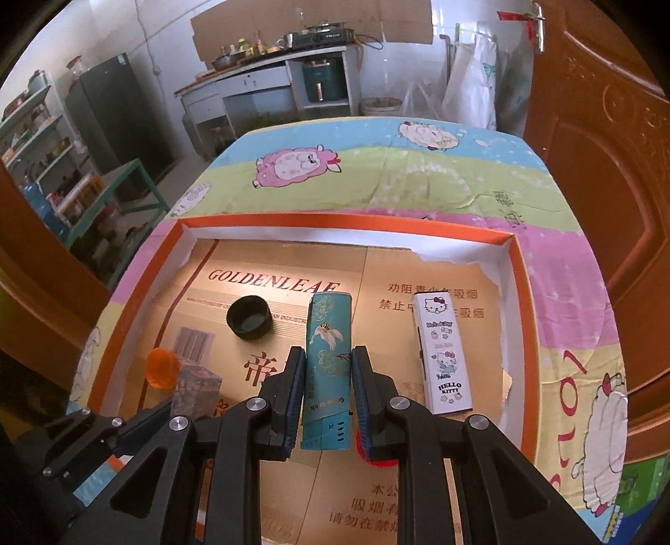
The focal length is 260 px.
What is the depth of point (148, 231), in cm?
129.7
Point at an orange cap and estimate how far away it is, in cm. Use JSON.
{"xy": [161, 367], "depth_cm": 15.1}
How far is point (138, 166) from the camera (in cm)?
103.8
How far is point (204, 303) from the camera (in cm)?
19.2
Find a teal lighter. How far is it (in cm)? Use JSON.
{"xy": [329, 356], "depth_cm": 11.9}
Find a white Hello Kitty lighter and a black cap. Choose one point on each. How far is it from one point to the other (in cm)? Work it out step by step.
White Hello Kitty lighter: at (442, 354), depth ≈ 13.3 cm
Black cap: at (249, 317), depth ≈ 17.0 cm
Offset in the image plane ≈ 11.9 cm
Depth offset = 17.0 - 13.3 = 3.7 cm
Distance = √(offset in the image plane² + depth offset²) = √(11.9² + 3.7²) = 12.5 cm
